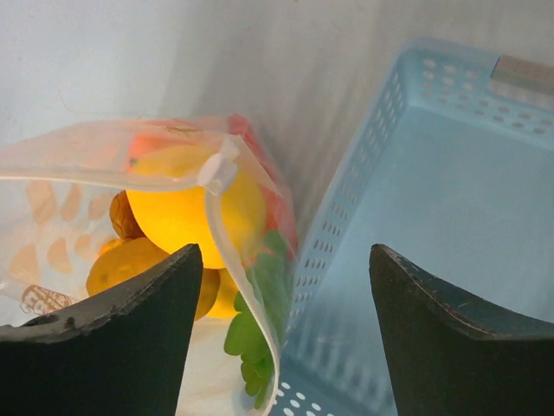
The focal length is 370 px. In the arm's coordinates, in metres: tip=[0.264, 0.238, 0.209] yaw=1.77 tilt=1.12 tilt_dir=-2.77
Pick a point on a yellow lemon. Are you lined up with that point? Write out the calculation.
Yellow lemon: at (170, 216)
Where the gripper would land if lowered straight down: (361, 269)
Gap right in the image: about -0.077 m
Gap up in the image: about 0.024 m
Image right, in the arm's axes = (cos(yaw), sin(yaw)) = (cos(1.77), sin(1.77)) = (-0.198, 0.980)
Image up, in the arm's axes = (-sin(yaw), cos(yaw)) = (-0.980, -0.198)
Move = gap right * image right + gap up * image up = -0.077 * (-0.198, 0.980) + 0.024 * (-0.980, -0.198) = (-0.008, -0.080) m
Target = tip + move = (0.264, 0.238) + (-0.008, -0.080) = (0.256, 0.158) m
Length of the move = sqrt((-0.008)^2 + (-0.080)^2) = 0.080 m
Lined up (within 0.02 m)? 0.080 >= 0.02, so no
